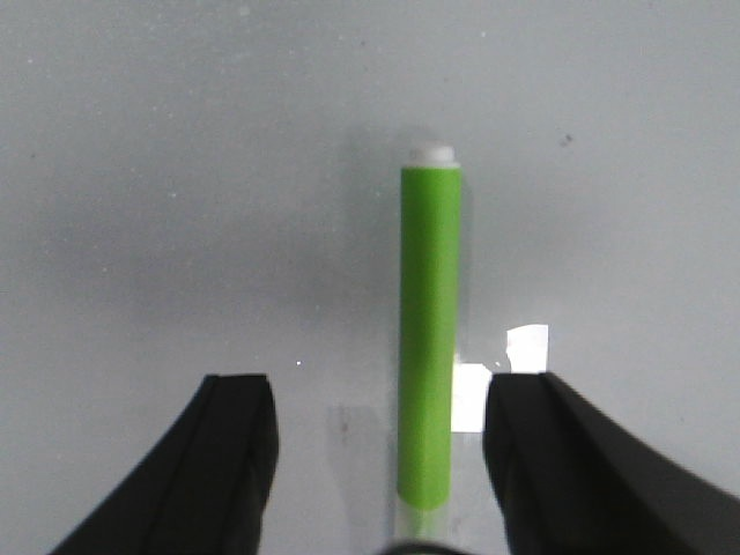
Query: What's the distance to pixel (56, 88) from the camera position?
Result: Estimated at 159 millimetres.
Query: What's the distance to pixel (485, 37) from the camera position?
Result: Estimated at 155 millimetres.
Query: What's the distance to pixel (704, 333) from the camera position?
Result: Estimated at 166 millimetres.
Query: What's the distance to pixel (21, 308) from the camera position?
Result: Estimated at 169 millimetres.
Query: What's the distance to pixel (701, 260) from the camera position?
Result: Estimated at 163 millimetres.
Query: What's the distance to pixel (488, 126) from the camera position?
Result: Estimated at 158 millimetres.
